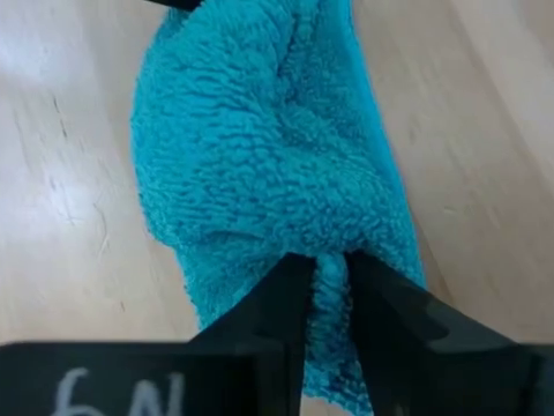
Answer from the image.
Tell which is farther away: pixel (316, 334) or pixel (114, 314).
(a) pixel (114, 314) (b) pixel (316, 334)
a
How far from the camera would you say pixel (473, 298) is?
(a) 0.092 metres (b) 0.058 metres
a
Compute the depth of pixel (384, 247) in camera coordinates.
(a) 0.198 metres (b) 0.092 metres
b
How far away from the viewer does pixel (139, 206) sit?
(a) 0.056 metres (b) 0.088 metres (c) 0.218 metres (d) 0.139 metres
d
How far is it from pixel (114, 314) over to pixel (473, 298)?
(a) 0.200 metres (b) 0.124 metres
b
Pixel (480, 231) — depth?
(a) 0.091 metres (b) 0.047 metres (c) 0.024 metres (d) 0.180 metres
a
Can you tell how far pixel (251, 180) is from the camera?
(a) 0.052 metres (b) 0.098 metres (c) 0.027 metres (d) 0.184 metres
b
